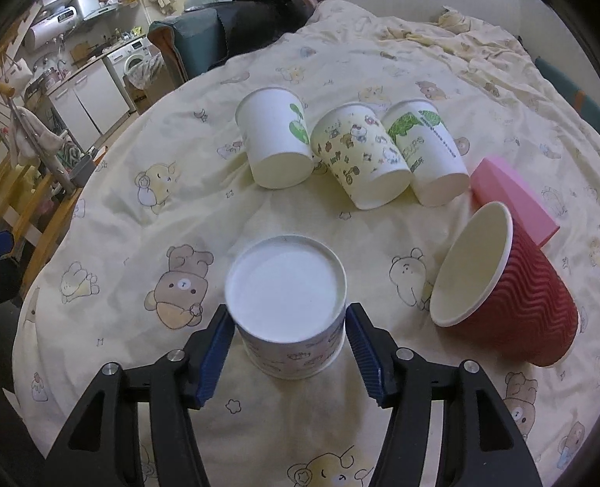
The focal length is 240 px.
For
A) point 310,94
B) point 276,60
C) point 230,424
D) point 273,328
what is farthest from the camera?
point 276,60

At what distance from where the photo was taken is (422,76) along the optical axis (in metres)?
0.338

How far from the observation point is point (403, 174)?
163 mm

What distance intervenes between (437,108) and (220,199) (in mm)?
327

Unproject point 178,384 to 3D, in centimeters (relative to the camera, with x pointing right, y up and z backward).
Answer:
(-4.1, -4.8, -6.3)

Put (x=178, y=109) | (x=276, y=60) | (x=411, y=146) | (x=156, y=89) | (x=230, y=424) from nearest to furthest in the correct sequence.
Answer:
(x=230, y=424) → (x=411, y=146) → (x=178, y=109) → (x=276, y=60) → (x=156, y=89)

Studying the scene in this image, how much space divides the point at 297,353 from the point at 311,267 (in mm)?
38

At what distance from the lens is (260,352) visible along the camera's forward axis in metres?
0.098

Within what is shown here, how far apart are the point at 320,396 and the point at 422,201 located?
0.169 meters

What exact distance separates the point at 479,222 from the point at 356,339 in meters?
0.120

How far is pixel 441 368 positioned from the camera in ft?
0.222

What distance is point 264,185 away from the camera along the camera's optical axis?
208 millimetres

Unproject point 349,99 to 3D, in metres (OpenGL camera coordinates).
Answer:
(0.073, 0.208, -0.296)

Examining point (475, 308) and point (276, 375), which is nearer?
point (475, 308)

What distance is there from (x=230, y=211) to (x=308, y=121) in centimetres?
15.8

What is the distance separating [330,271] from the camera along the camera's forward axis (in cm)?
9.8

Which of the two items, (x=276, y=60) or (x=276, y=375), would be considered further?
(x=276, y=60)

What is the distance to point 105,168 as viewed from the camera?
219 millimetres

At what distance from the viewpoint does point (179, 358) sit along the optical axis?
7.2 centimetres

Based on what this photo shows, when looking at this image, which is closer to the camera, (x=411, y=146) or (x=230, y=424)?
(x=230, y=424)

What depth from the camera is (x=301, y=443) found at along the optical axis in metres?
0.104

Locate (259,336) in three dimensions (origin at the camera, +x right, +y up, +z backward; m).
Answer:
(-0.015, -0.034, -0.082)

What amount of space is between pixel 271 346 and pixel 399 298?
0.350 ft
